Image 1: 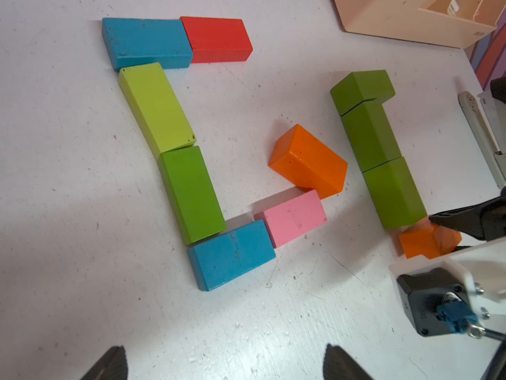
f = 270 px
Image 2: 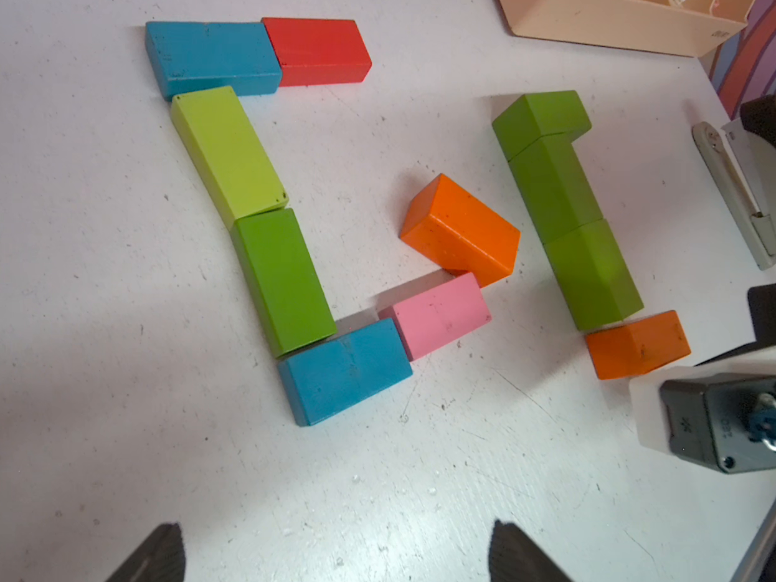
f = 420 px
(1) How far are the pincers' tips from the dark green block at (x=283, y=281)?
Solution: 11.5 cm.
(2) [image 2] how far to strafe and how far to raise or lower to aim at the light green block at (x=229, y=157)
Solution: 4.8 cm left / 6.0 cm up.
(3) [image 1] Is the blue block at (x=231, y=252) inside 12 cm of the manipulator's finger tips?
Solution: Yes.
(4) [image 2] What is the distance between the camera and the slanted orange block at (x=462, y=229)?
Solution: 22.3 cm.
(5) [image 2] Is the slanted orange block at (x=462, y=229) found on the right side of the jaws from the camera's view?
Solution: Yes.
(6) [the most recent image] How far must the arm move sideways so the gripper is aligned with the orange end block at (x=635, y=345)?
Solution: 18.6 cm right.
